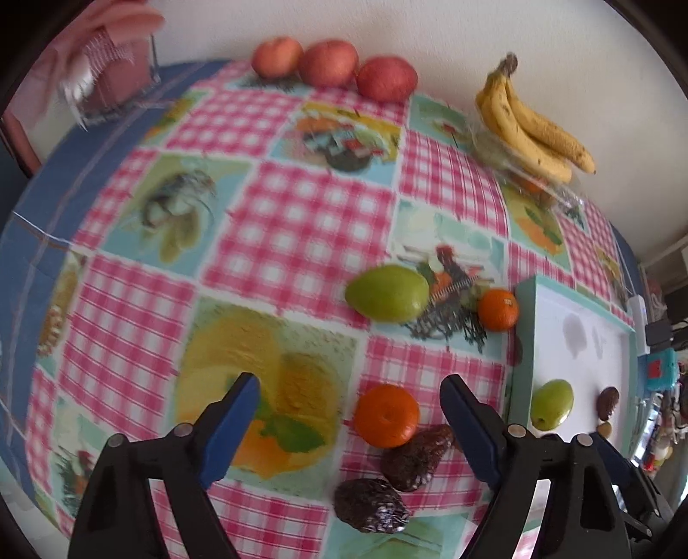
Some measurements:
(1) Tell me the distance from the viewpoint to the green fruit at (387, 293). I need it in cm. Leave out the unit.
Solution: 15.1
(2) How far away does the spot at pixel (291, 302) sit from the point where this was shot in cm? Leave out the unit.
Solution: 16.9
(3) How far does the spot at pixel (279, 249) lie from the point of view of this shot in cm? Leave out the unit.
Solution: 17.8
(4) Pick the farther one: the spot at pixel (526, 364) or the spot at pixel (333, 119).
Solution: spot at pixel (333, 119)
(5) Distance of the spot at pixel (438, 389) from the lens in cm? Leave out the unit.
Solution: 17.1
(6) Q: distance between the green fruit at (387, 293) and the spot at pixel (333, 119) in cm? Leave out the unit.
Solution: 20.4
(7) Distance of the spot at pixel (323, 306) from the lens in cm? Leave out the unit.
Solution: 17.2
(8) depth from camera for the spot at pixel (178, 331)
I need it in cm. Leave out the unit.
Solution: 14.7
